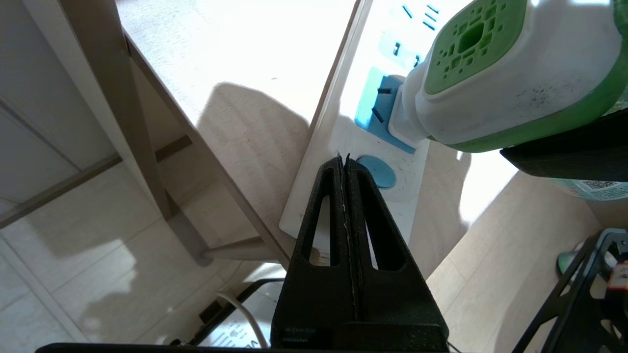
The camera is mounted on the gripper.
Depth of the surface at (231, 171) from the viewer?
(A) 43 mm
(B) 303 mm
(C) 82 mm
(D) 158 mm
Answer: D
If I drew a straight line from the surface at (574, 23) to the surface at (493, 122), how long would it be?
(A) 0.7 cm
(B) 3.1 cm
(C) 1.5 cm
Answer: B
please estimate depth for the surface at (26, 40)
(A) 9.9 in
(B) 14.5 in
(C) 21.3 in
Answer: B
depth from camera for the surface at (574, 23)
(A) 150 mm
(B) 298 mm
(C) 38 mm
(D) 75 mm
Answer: D
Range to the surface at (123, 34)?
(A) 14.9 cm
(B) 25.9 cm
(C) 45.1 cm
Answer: A
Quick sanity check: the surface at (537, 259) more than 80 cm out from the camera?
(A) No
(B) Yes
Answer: B
